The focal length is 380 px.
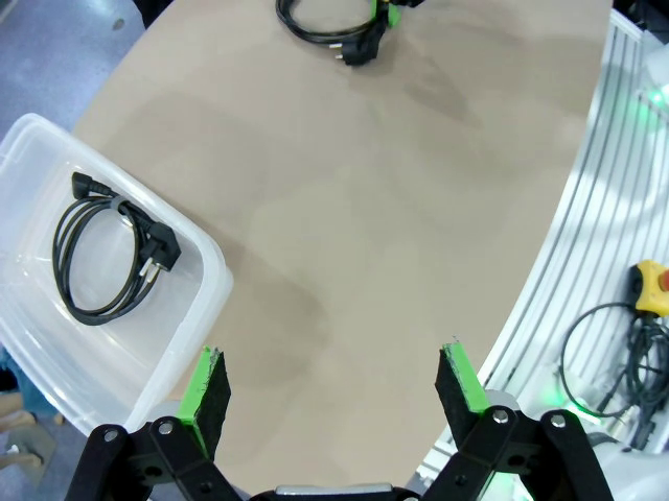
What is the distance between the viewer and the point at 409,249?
37.9cm

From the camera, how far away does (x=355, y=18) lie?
1.380 feet

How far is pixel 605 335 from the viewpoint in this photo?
49.5 cm

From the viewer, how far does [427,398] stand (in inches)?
14.09

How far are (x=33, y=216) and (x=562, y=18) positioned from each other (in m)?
0.80

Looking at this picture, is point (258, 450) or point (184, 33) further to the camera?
point (184, 33)

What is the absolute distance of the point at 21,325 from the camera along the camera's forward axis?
29.9 centimetres

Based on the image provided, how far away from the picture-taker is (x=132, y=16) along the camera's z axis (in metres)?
1.45

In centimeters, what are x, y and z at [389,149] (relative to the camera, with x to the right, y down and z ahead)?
(6.0, -11.5, 39.4)

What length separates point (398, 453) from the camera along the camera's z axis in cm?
35.1

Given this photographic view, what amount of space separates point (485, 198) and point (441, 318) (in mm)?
137

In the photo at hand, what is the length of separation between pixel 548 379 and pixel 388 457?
1.003 ft

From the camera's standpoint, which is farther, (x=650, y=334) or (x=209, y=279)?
(x=650, y=334)

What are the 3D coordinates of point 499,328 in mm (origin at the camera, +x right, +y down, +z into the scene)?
(171, 75, 364)

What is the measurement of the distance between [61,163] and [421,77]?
1.527 ft

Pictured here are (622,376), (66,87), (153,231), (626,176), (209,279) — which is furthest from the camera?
(66,87)

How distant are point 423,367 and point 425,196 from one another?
0.577 feet

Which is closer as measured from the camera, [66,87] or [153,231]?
[153,231]

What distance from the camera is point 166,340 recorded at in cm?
37.4

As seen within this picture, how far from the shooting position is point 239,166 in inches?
15.71

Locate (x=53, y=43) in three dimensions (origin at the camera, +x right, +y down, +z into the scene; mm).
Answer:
(-1593, -1213, 1476)

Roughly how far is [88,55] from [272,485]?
2039 mm

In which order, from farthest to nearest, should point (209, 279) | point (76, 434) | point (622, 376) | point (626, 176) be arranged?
point (76, 434) > point (626, 176) > point (622, 376) > point (209, 279)
